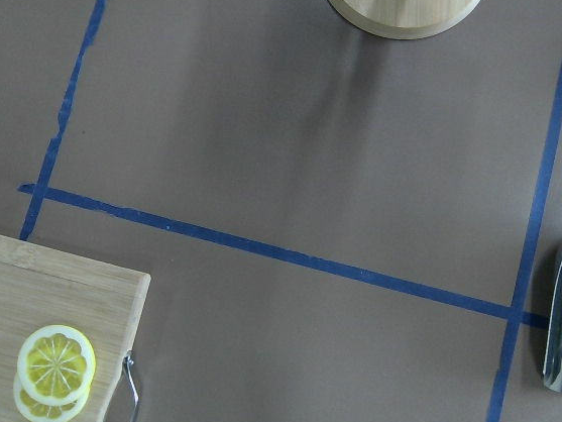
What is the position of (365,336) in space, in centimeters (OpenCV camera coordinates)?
(6.8, 10.0, 37.6)

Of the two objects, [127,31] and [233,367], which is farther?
[127,31]

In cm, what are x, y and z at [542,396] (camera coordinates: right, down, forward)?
(20.5, 14.5, 37.2)

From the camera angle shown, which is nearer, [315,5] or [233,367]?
[233,367]

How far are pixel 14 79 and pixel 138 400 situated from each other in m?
0.289

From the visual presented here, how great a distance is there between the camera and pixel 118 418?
367 mm

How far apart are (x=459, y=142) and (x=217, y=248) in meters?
0.219

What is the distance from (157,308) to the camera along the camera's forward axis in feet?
1.236

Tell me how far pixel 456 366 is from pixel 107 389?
273mm

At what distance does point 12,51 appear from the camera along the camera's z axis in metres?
0.397

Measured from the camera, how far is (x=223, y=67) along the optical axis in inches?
15.59

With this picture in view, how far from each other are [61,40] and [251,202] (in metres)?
0.218

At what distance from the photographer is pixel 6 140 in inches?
15.34

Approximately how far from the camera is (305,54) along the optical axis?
15.64 inches

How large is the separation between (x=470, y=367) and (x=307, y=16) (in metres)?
0.320

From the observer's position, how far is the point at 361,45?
1.306 feet

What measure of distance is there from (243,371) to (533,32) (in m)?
0.374

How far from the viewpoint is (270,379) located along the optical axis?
0.372m

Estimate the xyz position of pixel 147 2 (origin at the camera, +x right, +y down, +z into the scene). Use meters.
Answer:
(-0.116, -0.182, 0.402)

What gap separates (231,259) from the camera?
0.381 meters
